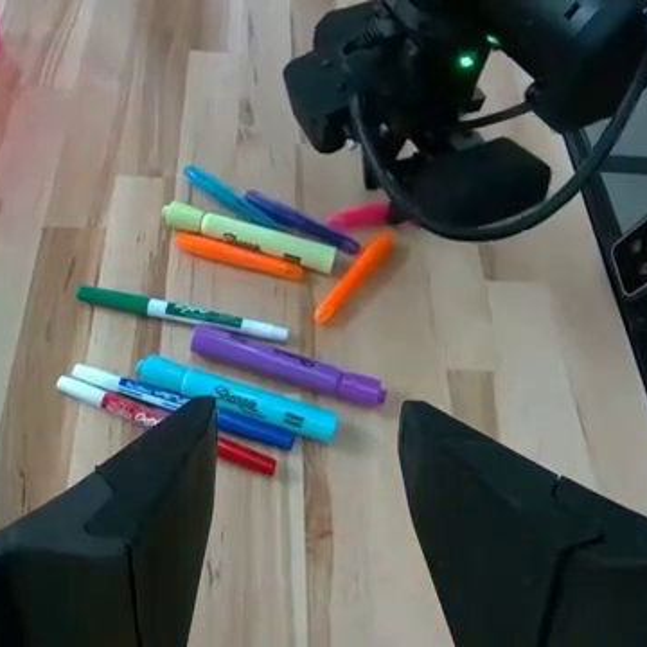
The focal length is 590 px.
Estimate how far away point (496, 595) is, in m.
0.073
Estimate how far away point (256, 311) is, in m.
0.383
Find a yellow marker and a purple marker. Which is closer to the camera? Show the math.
Yellow marker: pixel (187, 218), depth ≈ 39.8 cm
Purple marker: pixel (223, 347), depth ≈ 35.2 cm
Compare the depths: 35.2 < 39.8
Answer: purple marker
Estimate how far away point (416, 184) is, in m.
0.329
